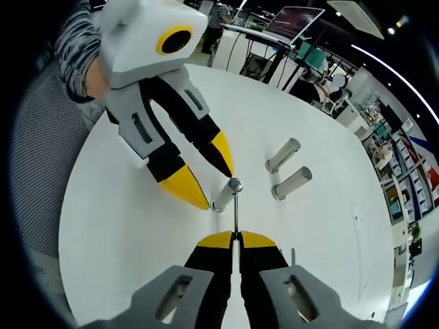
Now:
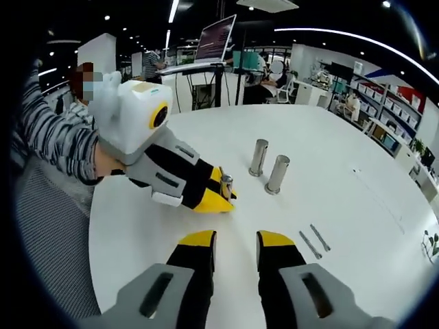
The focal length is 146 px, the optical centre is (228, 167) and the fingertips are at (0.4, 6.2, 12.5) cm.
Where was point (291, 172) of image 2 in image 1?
[305, 188]
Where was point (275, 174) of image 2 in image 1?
[289, 181]
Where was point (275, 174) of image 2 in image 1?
[290, 181]
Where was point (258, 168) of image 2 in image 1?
[276, 165]
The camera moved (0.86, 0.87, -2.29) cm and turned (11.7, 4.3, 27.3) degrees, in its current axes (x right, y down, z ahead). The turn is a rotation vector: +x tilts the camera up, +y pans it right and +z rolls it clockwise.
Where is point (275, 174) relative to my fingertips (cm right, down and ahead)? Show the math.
Match in image 1: (289, 181)
Lens distortion: too large to triangulate
Depth by eye ~ 20.4 cm
Right of the camera ~ 6.8 cm
Down from the camera ~ 1.0 cm
Offset = (right, down, depth) - fingertips = (6.8, 1.0, 20.4) - (0.4, 6.2, 12.5) = (6.4, -5.2, 7.9) cm
Would closing now pinch that exact spot? no
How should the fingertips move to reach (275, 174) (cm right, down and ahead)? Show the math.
Match in image 1: (290, 181)
Lens distortion: too large to triangulate
Depth by eye ~ 20.4 cm
Right of the camera ~ 6.8 cm
Down from the camera ~ 0.9 cm
Offset = (right, down, depth) - fingertips = (6.8, 0.9, 20.4) - (0.4, 6.2, 12.5) = (6.4, -5.3, 7.9) cm
Would closing now pinch that exact spot? no
